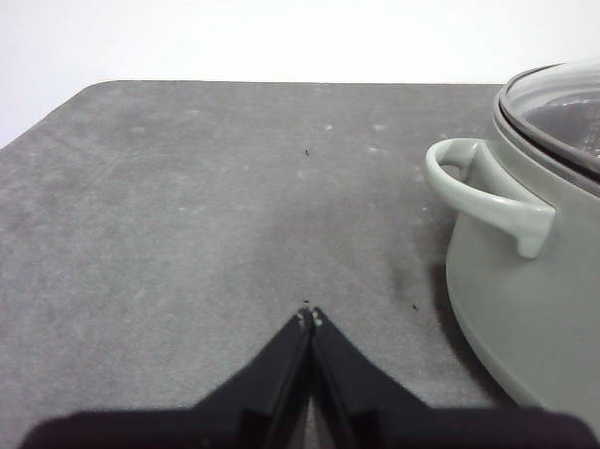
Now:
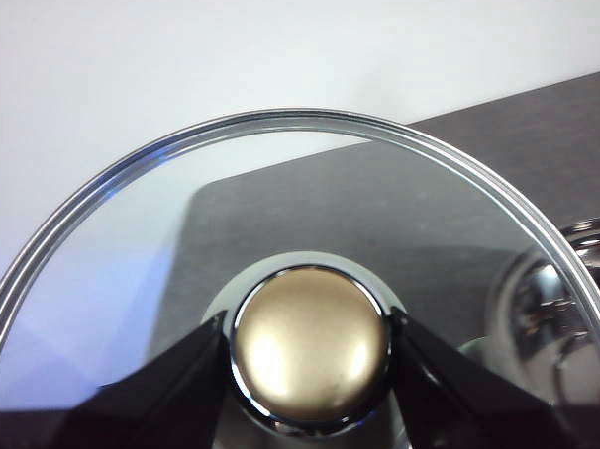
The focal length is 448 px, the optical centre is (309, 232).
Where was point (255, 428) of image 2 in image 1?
moved
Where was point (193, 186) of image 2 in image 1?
[96, 77]
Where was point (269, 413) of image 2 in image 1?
moved
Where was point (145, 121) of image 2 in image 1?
out of view
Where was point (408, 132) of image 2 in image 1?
moved
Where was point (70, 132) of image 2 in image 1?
out of view
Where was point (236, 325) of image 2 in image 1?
moved
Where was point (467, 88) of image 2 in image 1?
[438, 55]
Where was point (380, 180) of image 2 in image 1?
[327, 111]
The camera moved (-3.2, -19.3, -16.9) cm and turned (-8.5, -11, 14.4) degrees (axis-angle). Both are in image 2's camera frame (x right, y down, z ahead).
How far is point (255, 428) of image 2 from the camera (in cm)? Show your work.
Same point in image 1: it moved, so can't triangulate
Depth by eye: about 10.9 cm
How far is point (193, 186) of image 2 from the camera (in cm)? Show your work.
Same point in image 1: (96, 77)
Lens distortion: small
With the camera's turn undone = (96, 77) rotated by (8.5, 11, -14.4) degrees = (147, 62)
Disparity in y = 62 - 186 = -124 px
Pixels from centre = 62 - 232 = -170 px
Depth = (focal length * move down - pixels from centre * move ahead) / disparity = (448 * (-19.3) - (-170) * (-16.9)) / (-124) = (-8646.4 - 2873) / (-124) = -11519.4 / (-124) = 92.9 cm
